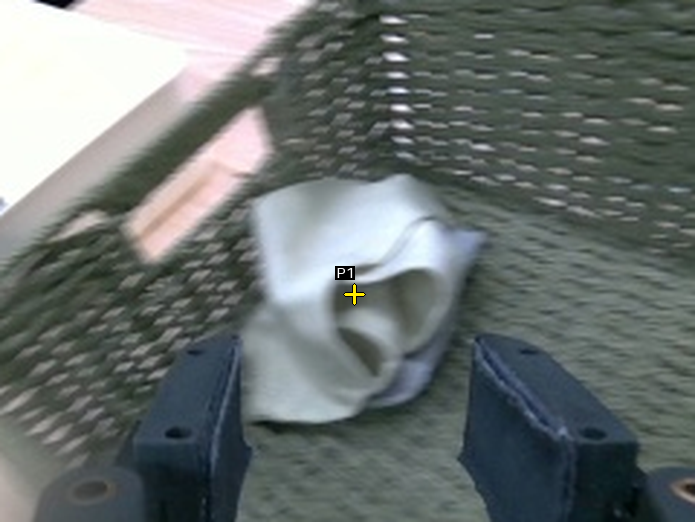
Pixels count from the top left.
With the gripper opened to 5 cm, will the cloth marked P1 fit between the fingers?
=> no
